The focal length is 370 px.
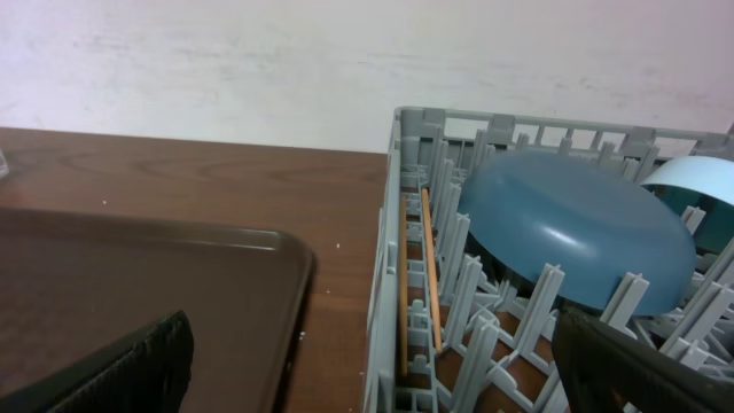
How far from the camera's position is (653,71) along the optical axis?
0.532 meters

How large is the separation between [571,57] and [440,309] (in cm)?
43.5

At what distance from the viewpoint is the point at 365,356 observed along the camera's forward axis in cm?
28.5

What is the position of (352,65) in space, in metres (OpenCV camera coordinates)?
(-0.016, -0.204, 0.547)

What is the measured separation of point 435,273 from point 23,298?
35.0cm

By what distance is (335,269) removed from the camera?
368mm

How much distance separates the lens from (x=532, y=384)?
0.857 feet

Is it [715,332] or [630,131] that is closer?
[715,332]

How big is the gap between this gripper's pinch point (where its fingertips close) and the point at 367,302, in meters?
0.244

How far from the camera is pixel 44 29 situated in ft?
1.765

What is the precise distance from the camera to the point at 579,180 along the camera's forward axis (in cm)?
32.6

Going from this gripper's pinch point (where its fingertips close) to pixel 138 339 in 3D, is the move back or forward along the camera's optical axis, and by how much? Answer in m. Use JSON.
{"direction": "back", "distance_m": 0.020}

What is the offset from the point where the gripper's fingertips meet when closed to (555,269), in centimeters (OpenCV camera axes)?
(12.1, 0.6, 13.9)

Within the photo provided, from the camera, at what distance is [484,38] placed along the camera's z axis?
521 mm

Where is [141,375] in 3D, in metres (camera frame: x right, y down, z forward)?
(-0.045, 0.035, 0.075)

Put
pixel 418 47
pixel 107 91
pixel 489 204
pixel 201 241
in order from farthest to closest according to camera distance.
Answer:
1. pixel 107 91
2. pixel 418 47
3. pixel 201 241
4. pixel 489 204

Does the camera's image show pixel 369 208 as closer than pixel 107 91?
Yes

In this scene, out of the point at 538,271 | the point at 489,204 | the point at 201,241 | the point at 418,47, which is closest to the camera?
the point at 538,271

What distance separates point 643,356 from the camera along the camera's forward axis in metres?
0.068

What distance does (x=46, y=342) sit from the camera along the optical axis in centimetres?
27.6

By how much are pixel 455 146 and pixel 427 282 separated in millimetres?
254

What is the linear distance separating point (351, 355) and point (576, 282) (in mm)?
172

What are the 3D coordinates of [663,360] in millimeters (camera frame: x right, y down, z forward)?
(53, 28, 66)

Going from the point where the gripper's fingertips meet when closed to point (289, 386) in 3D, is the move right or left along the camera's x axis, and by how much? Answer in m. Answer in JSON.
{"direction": "left", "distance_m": 0.052}

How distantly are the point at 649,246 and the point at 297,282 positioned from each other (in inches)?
11.07

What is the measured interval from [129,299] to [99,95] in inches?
16.87

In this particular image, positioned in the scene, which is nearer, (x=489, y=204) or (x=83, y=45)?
(x=489, y=204)
